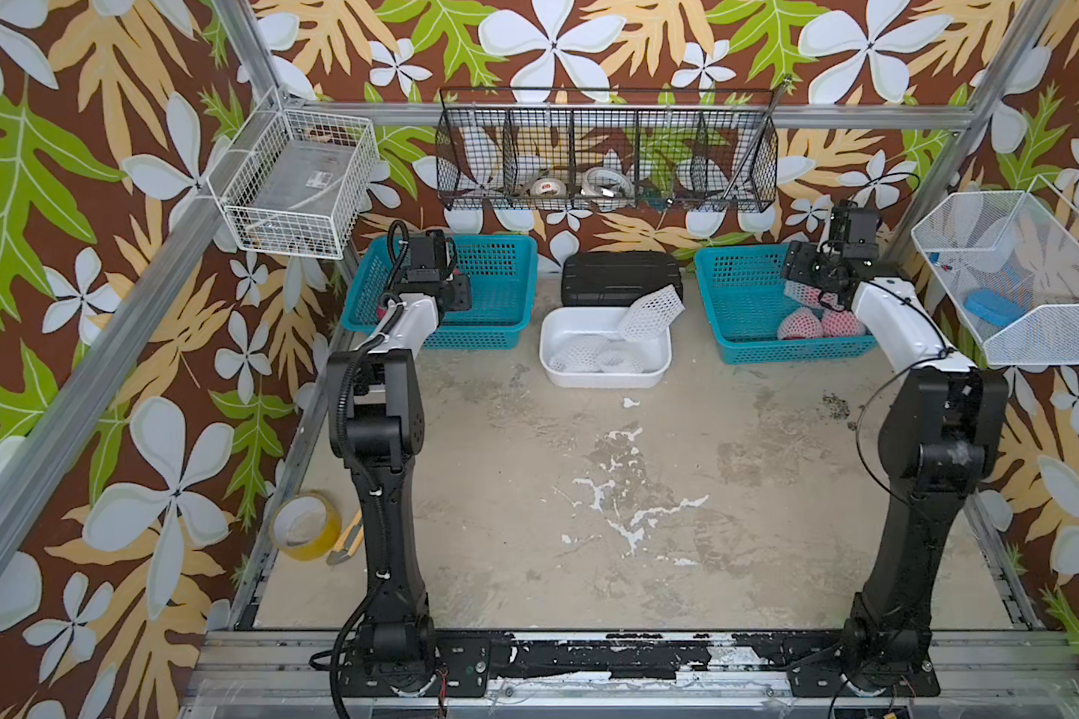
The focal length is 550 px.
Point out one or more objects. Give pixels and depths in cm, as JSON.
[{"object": "removed white foam net", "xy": [583, 355], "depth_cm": 101.0}, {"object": "blue object in basket", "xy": [984, 304], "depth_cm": 80.7}, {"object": "white wire basket", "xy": [1032, 280], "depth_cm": 83.6}, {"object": "white wire basket", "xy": [287, 181], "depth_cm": 87.1}, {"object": "white item in wire basket", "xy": [600, 181], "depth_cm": 101.0}, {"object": "black base rail", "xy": [527, 660], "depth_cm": 76.6}]
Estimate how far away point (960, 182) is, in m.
1.020
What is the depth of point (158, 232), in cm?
69.0
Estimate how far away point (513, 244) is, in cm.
117.1
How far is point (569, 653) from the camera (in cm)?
77.2
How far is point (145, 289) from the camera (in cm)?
64.7
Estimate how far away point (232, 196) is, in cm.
78.1
